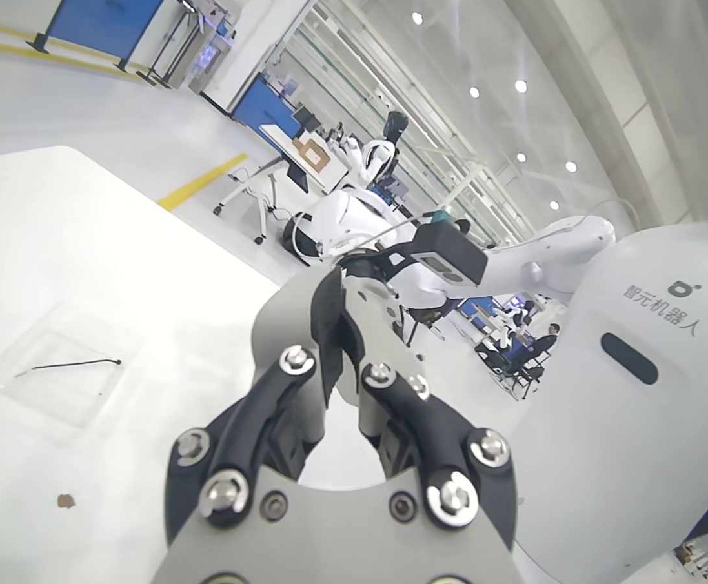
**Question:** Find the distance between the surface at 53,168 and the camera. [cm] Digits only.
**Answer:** 47.7

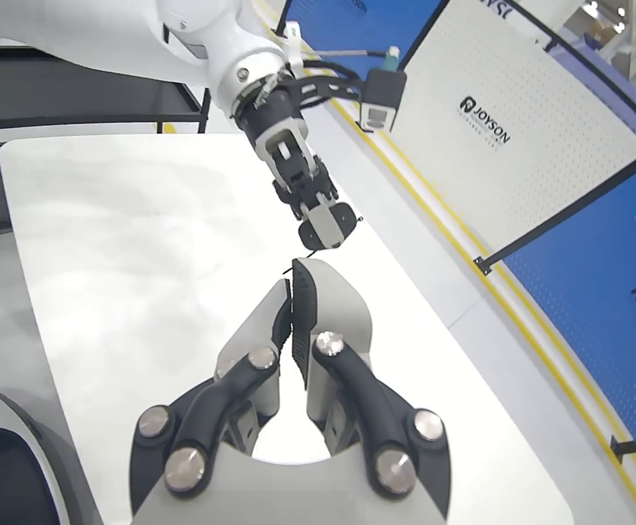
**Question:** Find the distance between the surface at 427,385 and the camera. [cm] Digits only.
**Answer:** 48.2

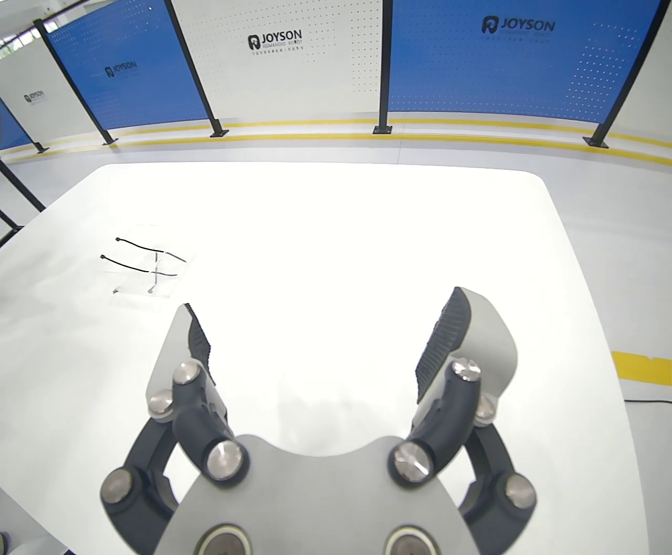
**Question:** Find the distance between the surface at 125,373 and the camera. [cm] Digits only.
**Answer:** 26.6

